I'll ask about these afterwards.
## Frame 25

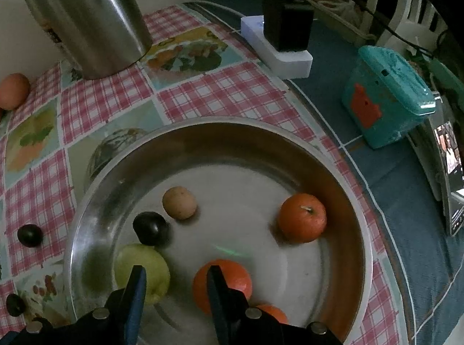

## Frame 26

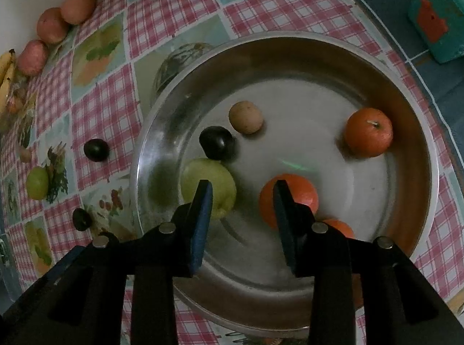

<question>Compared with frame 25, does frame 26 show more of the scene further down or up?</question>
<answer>down</answer>
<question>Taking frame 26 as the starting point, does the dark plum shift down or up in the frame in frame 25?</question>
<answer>down</answer>
